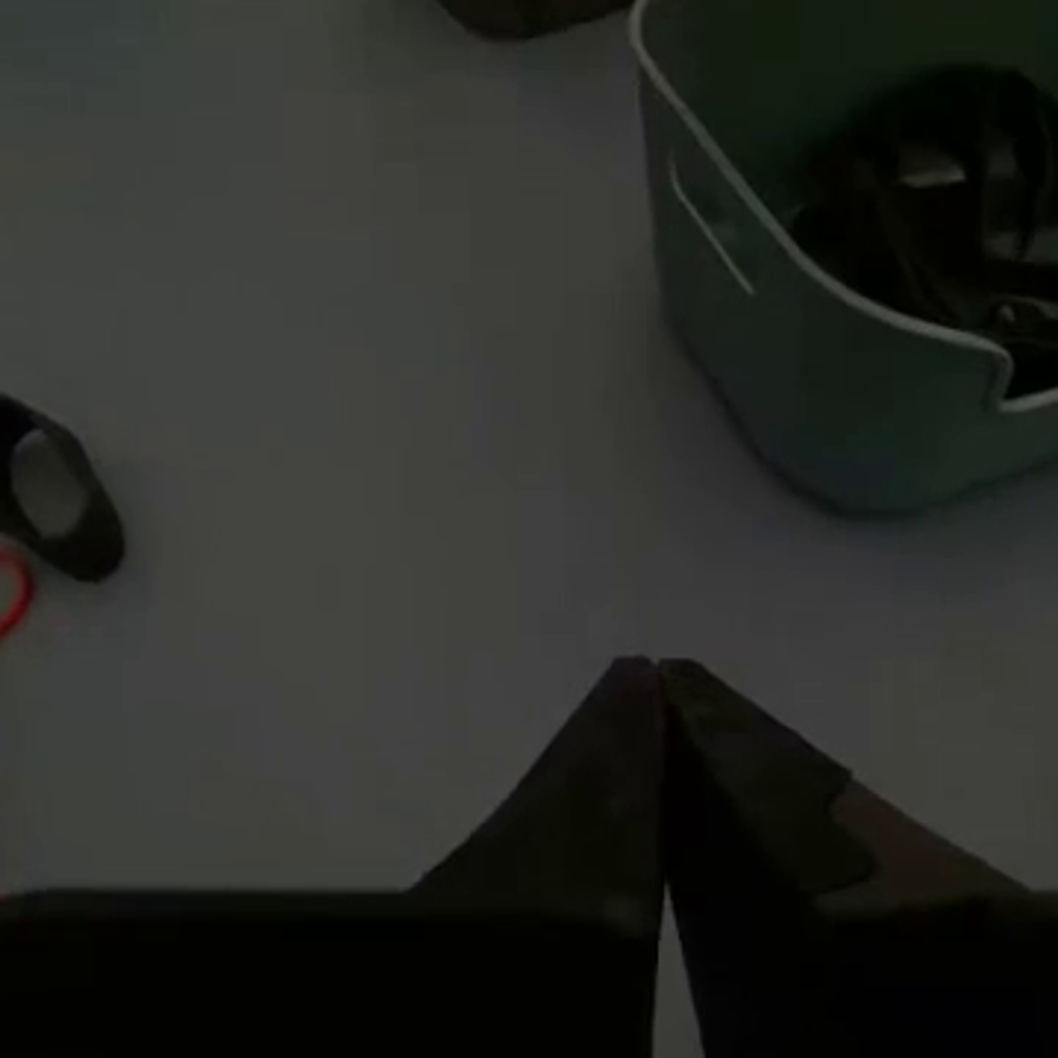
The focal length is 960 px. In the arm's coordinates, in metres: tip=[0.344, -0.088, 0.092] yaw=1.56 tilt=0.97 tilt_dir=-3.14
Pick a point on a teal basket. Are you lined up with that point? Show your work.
Teal basket: at (880, 415)
Where the gripper would land if lowered vertically: (634, 915)
Offset right in the picture ≈ 0.052 m
Offset up in the picture ≈ 0.090 m
Picture right, in the arm's axes = (cos(yaw), sin(yaw)) = (cos(1.56), sin(1.56)) = (0.011, 1.000)
Picture up, in the arm's axes = (-sin(yaw), cos(yaw)) = (-1.000, 0.011)
Move = offset right × picture right + offset up × picture up = 0.052 × (0.011, 1.000) + 0.090 × (-1.000, 0.011) = (-0.089, 0.053) m
New position = tip + move = (0.344, -0.088) + (-0.089, 0.053) = (0.255, -0.035) m
Distance to move = √((-0.089)² + 0.053²) = 0.104 m
Lined up (within 0.02 m)? 0.104 ≥ 0.02, so no
